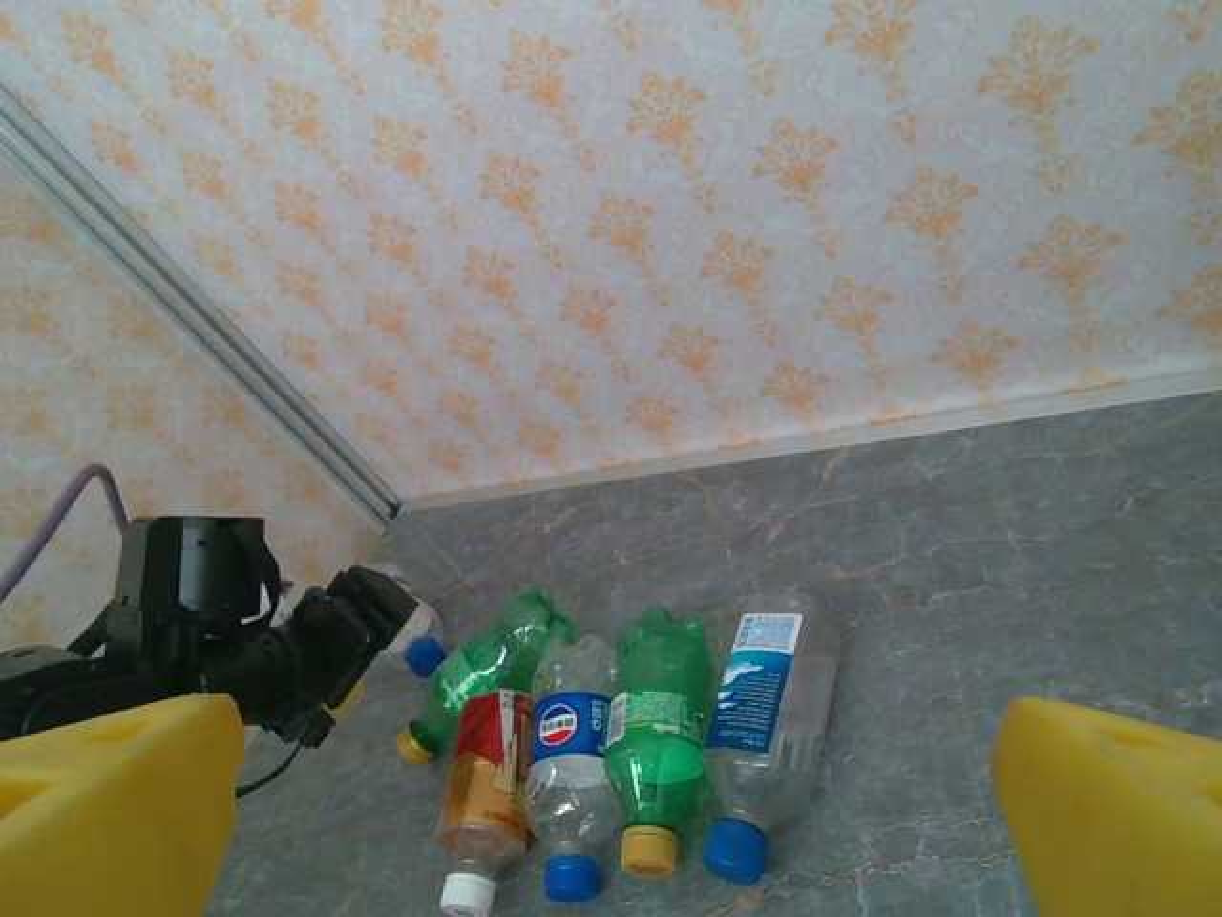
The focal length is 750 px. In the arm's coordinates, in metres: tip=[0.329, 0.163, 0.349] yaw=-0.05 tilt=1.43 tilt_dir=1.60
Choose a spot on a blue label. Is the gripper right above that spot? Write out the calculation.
Blue label: at (569, 721)
Spot straight below the gripper: below the picture
Offset right in the picture ≈ -0.187 m
Offset up in the picture ≈ 0.227 m
Picture right, in the arm's axes = (cos(yaw), sin(yaw)) = (cos(-0.05), sin(-0.05)) = (0.999, -0.050)
Picture up, in the arm's axes = (-sin(yaw), cos(yaw)) = (0.050, 0.999)
Move = offset right · picture right + offset up · picture up = -0.187 · (0.999, -0.050) + 0.227 · (0.050, 0.999) = (-0.175, 0.236) m
Goal = tip + move = (0.329, 0.163) + (-0.175, 0.236) = (0.154, 0.399) m
Distance to move = √((-0.175)² + 0.236²) = 0.294 m
Lined up (within 0.02 m)? 0.294 ≥ 0.02, so no
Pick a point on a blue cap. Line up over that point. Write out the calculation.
Blue cap: at (736, 849)
Spot straight below the gripper: below the picture
Offset right in the picture ≈ -0.095 m
Offset up in the picture ≈ 0.132 m
Picture right, in the arm's axes = (cos(yaw), sin(yaw)) = (cos(-0.05), sin(-0.05)) = (0.999, -0.050)
Picture up, in the arm's axes = (-sin(yaw), cos(yaw)) = (0.050, 0.999)
Move = offset right · picture right + offset up · picture up = -0.095 · (0.999, -0.050) + 0.132 · (0.050, 0.999) = (-0.088, 0.137) m
Goal = tip + move = (0.329, 0.163) + (-0.088, 0.137) = (0.241, 0.300) m
Distance to move = √((-0.088)² + 0.137²) = 0.163 m
Lined up to begin with (within 0.02 m)? 0.163 ≥ 0.02, so no
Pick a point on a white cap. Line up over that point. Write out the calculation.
White cap: at (461, 889)
Spot straight below the gripper: below the picture
Offset right in the picture ≈ -0.268 m
Offset up in the picture ≈ 0.152 m
Picture right, in the arm's axes = (cos(yaw), sin(yaw)) = (cos(-0.05), sin(-0.05)) = (0.999, -0.050)
Picture up, in the arm's axes = (-sin(yaw), cos(yaw)) = (0.050, 0.999)
Move = offset right · picture right + offset up · picture up = -0.268 · (0.999, -0.050) + 0.152 · (0.050, 0.999) = (-0.260, 0.165) m
Goal = tip + move = (0.329, 0.163) + (-0.260, 0.165) = (0.069, 0.328) m
Distance to move = √((-0.260)² + 0.165²) = 0.308 m
Lined up to begin with (within 0.02 m)? 0.308 ≥ 0.02, so no
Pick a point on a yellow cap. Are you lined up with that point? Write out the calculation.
Yellow cap: at (646, 849)
Spot straight below the gripper: below the picture
Offset right in the picture ≈ -0.144 m
Offset up in the picture ≈ 0.144 m
Picture right, in the arm's axes = (cos(yaw), sin(yaw)) = (cos(-0.05), sin(-0.05)) = (0.999, -0.050)
Picture up, in the arm's axes = (-sin(yaw), cos(yaw)) = (0.050, 0.999)
Move = offset right · picture right + offset up · picture up = -0.144 · (0.999, -0.050) + 0.144 · (0.050, 0.999) = (-0.137, 0.151) m
Goal = tip + move = (0.329, 0.163) + (-0.137, 0.151) = (0.192, 0.314) m
Distance to move = √((-0.137)² + 0.151²) = 0.204 m
Lined up (within 0.02 m)? 0.204 ≥ 0.02, so no
